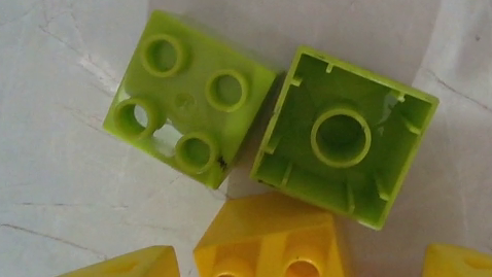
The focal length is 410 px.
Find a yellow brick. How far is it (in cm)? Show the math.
Pixel: (274, 267)
Edge pixels: (197, 269), (340, 247)
Size in the image = sqrt((340 - 197)^2 + (269 - 247)^2) = 145 px
Physical size ≈ 3.2 cm
Depth = focal length * physical size / size in the image = 410 * 3.2 / 145 = 9.0 cm
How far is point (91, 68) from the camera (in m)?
0.113
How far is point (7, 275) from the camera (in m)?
0.127
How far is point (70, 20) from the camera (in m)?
0.111
